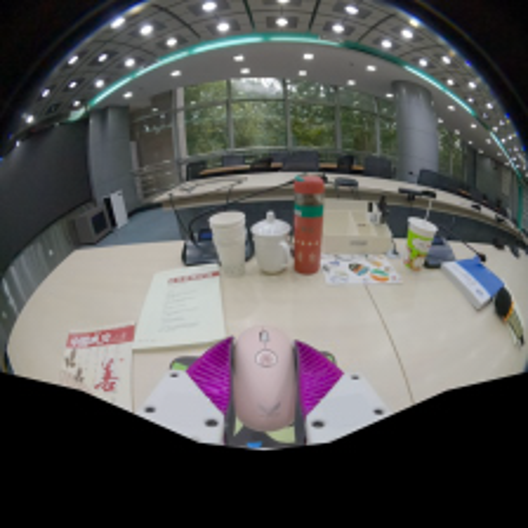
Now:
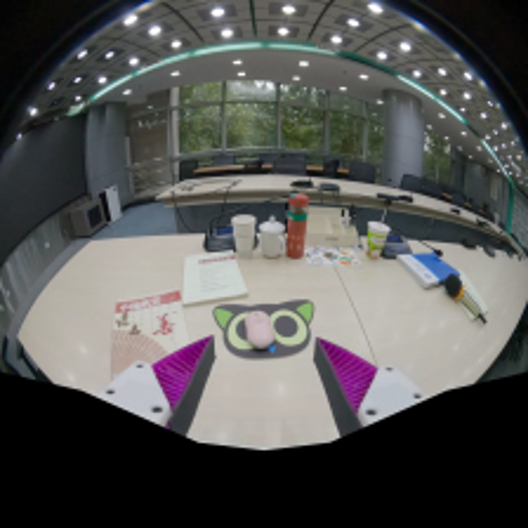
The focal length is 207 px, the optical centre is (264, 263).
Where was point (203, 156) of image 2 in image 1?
[212, 157]
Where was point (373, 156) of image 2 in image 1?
[386, 154]
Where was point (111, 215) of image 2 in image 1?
[116, 220]
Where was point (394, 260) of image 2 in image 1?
[439, 270]
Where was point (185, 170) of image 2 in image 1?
[192, 173]
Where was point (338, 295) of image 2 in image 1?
[374, 338]
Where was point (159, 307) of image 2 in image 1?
[106, 348]
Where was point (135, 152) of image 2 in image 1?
[142, 156]
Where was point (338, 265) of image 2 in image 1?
[369, 282]
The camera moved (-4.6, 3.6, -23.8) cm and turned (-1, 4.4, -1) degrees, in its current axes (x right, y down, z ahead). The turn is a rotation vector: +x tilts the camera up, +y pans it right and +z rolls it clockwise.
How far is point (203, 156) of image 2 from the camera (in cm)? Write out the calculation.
In image 1: (212, 157)
Lens distortion: too large to triangulate
Estimated depth ≈ 451.1 cm
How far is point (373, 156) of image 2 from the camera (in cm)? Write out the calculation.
In image 1: (386, 154)
Lens distortion: too large to triangulate
Estimated depth ≈ 477.9 cm
